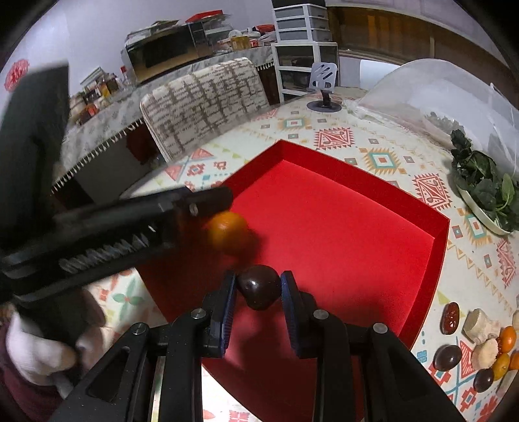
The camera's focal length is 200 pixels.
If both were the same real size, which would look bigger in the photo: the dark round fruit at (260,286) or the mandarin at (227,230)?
The dark round fruit.
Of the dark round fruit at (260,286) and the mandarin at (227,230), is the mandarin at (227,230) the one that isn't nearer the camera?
Yes.
